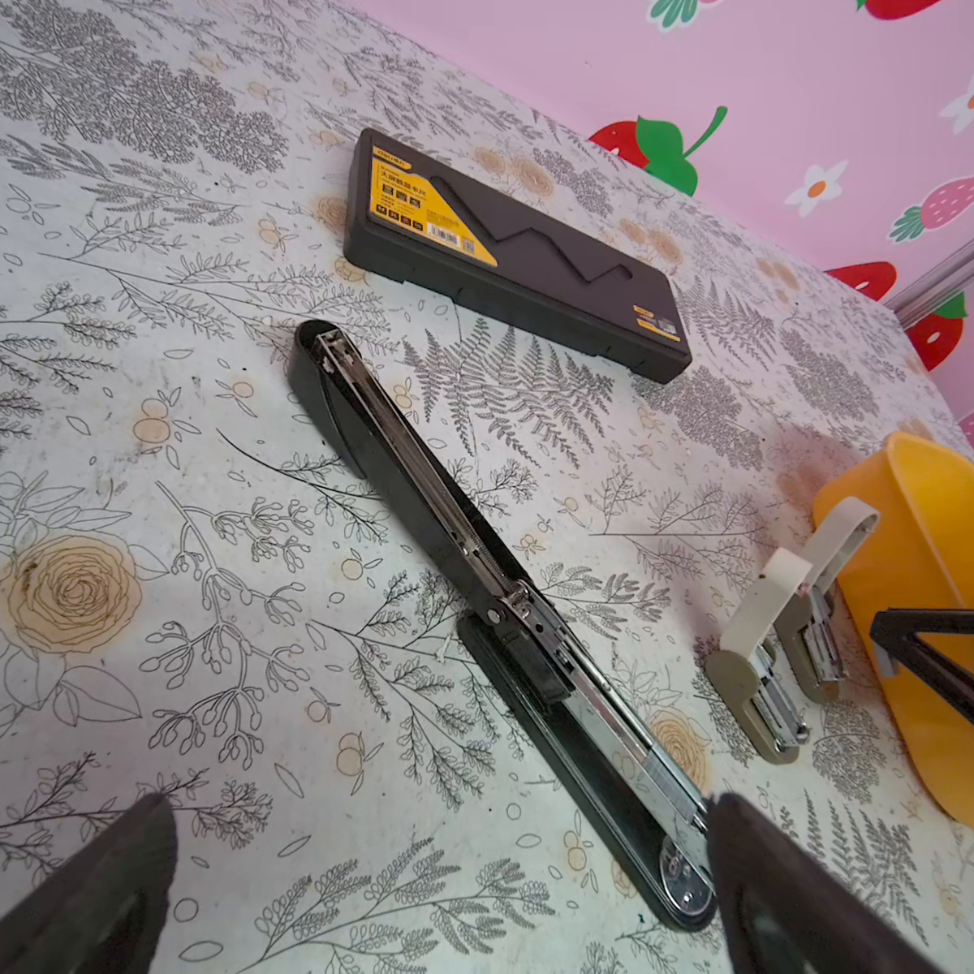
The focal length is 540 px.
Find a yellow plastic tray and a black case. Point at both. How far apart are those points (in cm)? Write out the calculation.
Yellow plastic tray: at (931, 553), depth ≈ 33.4 cm
Black case: at (562, 286), depth ≈ 35.0 cm
Gap in the image plane ≈ 27.4 cm
Depth gap = 35.0 - 33.4 = 1.6 cm
Total distance = √(gap in the image plane² + depth gap²) = √(27.4² + 1.6²) = 27.4 cm
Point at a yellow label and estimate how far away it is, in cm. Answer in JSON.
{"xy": [406, 200], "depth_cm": 31.3}
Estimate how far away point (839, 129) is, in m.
0.584
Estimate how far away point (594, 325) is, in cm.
35.3
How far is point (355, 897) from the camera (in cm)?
18.0
